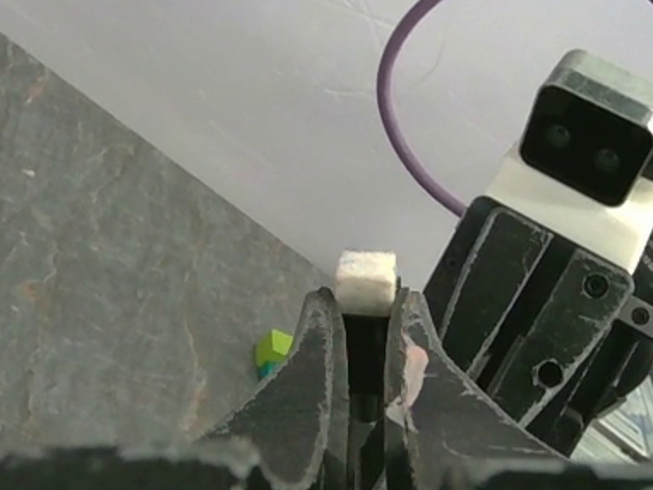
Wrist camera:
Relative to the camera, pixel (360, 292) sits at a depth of 132 mm.
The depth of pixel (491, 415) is 85 mm.
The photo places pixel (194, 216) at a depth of 735 mm.
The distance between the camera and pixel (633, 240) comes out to 252 mm.
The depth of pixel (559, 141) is 248 mm.
